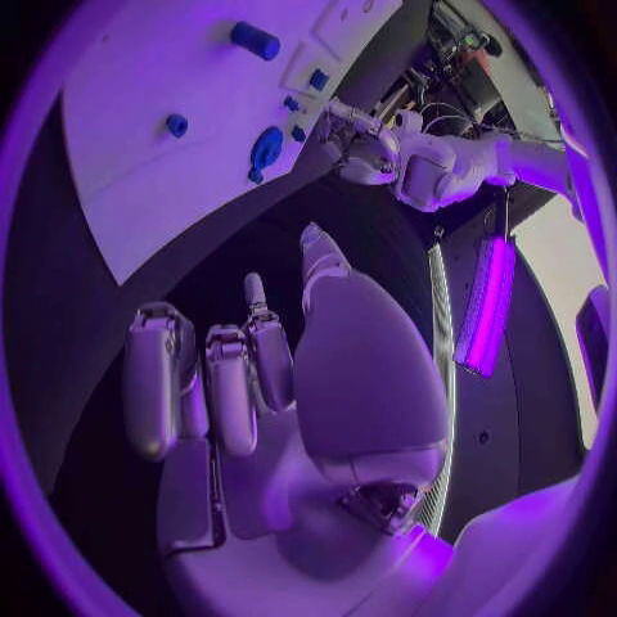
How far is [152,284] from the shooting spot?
0.666 feet

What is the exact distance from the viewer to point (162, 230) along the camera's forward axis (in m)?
0.158

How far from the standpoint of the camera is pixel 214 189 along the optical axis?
7.80 inches

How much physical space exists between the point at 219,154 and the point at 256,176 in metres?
0.091

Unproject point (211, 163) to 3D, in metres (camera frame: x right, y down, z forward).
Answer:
(-0.110, -0.137, 0.161)

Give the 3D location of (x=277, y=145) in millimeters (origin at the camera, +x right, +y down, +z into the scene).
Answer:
(-42, -202, 222)

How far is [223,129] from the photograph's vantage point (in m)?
0.135

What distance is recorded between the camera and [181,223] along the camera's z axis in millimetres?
183

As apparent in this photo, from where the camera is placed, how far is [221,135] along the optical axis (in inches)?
5.57

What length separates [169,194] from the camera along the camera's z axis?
0.135m

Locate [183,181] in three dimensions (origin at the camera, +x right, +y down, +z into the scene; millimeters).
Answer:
(-131, -110, 142)

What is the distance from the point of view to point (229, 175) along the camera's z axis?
0.674 feet

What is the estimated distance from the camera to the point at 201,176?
0.530 feet
